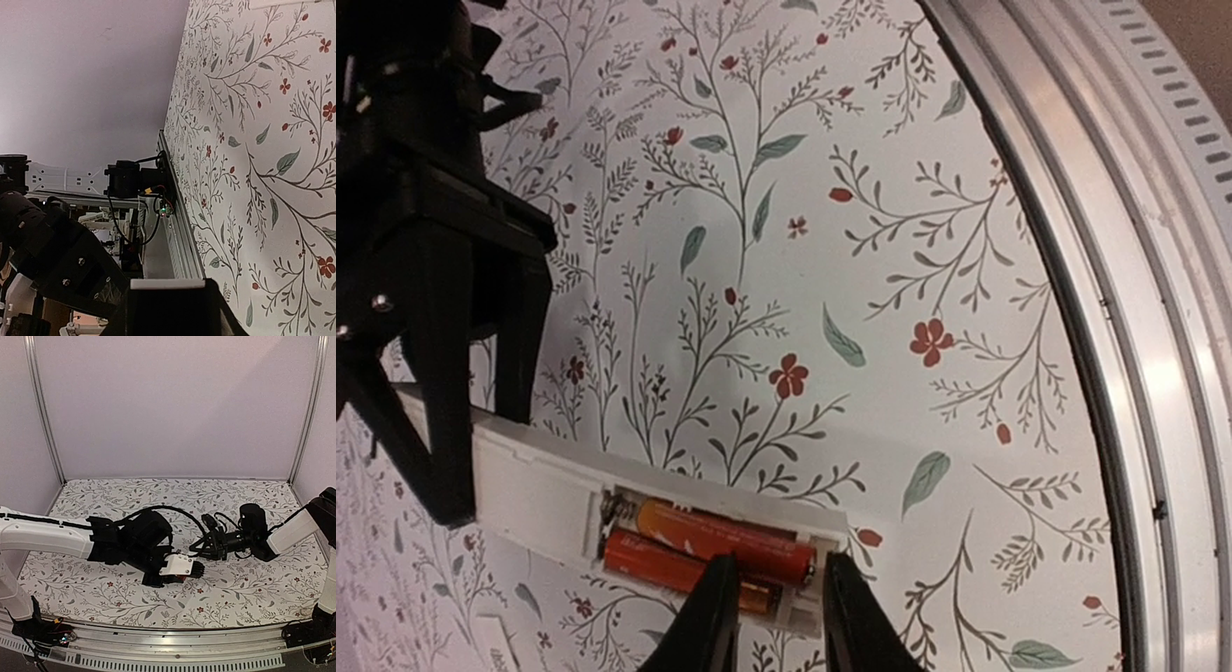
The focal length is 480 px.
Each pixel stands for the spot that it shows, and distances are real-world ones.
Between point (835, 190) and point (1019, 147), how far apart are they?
0.09 metres

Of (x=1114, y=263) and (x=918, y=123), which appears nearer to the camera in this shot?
(x=1114, y=263)

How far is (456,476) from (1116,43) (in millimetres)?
339

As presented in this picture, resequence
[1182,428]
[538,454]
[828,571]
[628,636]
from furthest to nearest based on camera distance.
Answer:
[628,636], [1182,428], [538,454], [828,571]

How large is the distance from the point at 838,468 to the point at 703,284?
0.352 ft

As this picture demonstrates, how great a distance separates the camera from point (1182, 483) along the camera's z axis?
14.5cm

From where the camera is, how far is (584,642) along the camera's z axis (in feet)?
0.71

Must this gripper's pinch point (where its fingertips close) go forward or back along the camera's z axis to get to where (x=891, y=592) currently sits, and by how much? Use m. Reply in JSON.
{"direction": "forward", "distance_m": 0.085}

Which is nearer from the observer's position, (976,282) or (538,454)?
(538,454)

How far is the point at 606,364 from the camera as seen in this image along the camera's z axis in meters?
0.24

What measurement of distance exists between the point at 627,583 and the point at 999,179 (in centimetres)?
21.0

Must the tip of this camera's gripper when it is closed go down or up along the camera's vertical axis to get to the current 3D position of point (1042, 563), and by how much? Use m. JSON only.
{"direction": "down", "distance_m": 0.044}

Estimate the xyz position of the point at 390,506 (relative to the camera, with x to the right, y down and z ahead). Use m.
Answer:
(-0.336, 0.153, 0.297)

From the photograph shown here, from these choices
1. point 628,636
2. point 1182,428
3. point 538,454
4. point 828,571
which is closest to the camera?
point 828,571

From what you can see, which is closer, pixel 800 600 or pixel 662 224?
pixel 800 600

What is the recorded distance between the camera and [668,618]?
8.09 inches

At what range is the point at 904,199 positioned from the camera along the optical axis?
20.6 centimetres

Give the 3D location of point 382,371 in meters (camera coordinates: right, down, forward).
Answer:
(-0.122, 0.013, 0.111)

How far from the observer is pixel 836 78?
22.9 cm

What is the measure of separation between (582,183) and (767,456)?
0.660ft

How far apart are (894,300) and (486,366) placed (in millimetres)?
255

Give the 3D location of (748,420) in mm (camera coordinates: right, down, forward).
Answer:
(-14, 41, 211)

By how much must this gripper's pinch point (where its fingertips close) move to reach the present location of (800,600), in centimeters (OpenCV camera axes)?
(0.4, 1.1, 0.6)

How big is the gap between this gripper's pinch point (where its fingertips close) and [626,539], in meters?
0.04

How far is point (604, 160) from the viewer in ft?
0.88

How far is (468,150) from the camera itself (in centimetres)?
13.0

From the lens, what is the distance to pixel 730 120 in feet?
0.80
